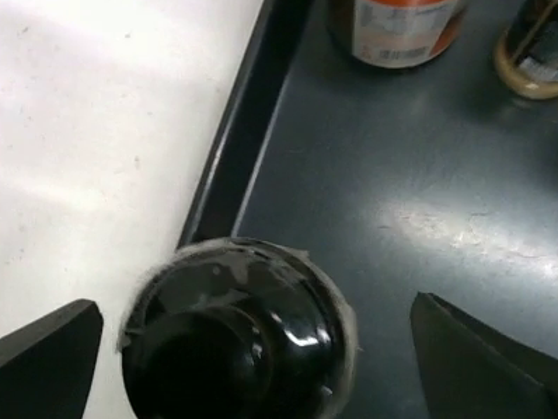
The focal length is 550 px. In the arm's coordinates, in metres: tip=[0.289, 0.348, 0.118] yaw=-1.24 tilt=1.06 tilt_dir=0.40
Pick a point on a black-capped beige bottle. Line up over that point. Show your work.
Black-capped beige bottle: pixel (232, 352)
Where the gripper would land: (254, 310)
Gap right in the picture ≈ 0.002 m
Gap up in the picture ≈ -0.010 m
Picture right, in the arm's axes = (cos(yaw), sin(yaw)) = (cos(-1.24), sin(-1.24)) = (0.325, -0.946)
Picture up, in the arm's axes = (-sin(yaw), cos(yaw)) = (0.946, 0.325)
Move = gap right × picture right + gap up × picture up = 0.002 × (0.325, -0.946) + (-0.010) × (0.946, 0.325) = (-0.009, -0.005) m
New position = tip + move = (0.289, 0.348) + (-0.009, -0.005) = (0.280, 0.343) m
Length of the move = √((-0.009)² + (-0.005)²) = 0.010 m
Lined up already (within 0.02 m)? 0.010 < 0.02, so yes
